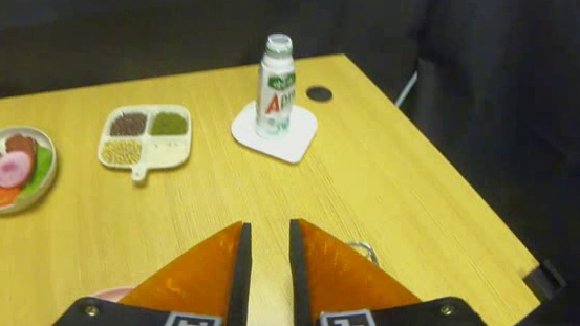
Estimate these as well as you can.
| greater camera distance (the bottle seen at <276, 86>, the white coaster seen at <294, 145>) | The white coaster. |
| closer: the divided snack tray seen at <145, 137> or the spot at pixel <213, 223> | The spot at pixel <213, 223>. |
| depth reading for the spot at pixel <275, 27> | 70.6 centimeters. |
| depth difference (the spot at pixel <505, 209> farther than the desk seen at <372, 194>) | 27.6 centimeters. |
| Distance (the desk seen at <372, 194>, the white coaster seen at <294, 145>) | 17.1 centimeters. |
| 3D dist the bottle seen at <276, 86> to the divided snack tray seen at <145, 137> | 24.4 centimeters. |
